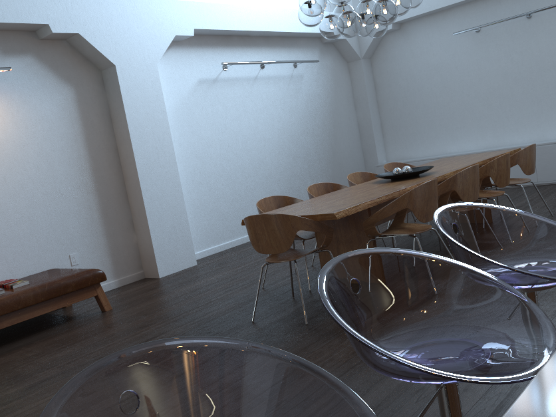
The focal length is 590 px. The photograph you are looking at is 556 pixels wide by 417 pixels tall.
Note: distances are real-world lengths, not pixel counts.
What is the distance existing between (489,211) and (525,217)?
4.7 inches

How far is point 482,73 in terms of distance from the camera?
9552 mm

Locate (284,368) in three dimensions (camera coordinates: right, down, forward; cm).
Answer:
(1, 29, 106)

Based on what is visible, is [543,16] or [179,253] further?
[543,16]

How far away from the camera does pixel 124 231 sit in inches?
279

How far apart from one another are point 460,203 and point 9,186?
17.5 feet

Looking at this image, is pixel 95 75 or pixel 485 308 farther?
pixel 95 75

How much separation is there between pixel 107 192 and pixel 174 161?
910mm

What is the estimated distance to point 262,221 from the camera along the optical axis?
435cm

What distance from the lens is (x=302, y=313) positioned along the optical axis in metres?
4.56

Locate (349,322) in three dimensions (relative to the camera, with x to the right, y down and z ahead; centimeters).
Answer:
(16, 26, 136)

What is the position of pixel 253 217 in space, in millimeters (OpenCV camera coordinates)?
(-186, 64, 4398)

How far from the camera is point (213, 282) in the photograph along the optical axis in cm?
624

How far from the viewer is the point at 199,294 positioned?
19.1 feet

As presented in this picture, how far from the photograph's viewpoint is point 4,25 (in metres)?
5.98

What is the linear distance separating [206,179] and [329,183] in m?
2.32

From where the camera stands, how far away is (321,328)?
4.11m

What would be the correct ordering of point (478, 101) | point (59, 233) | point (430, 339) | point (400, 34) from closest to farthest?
point (430, 339) < point (59, 233) < point (478, 101) < point (400, 34)

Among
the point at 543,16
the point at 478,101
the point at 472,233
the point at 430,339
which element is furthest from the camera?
the point at 478,101

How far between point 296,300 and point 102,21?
4.01 metres

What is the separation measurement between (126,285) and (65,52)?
2760 millimetres

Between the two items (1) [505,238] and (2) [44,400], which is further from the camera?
(2) [44,400]

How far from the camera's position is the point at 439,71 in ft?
32.9
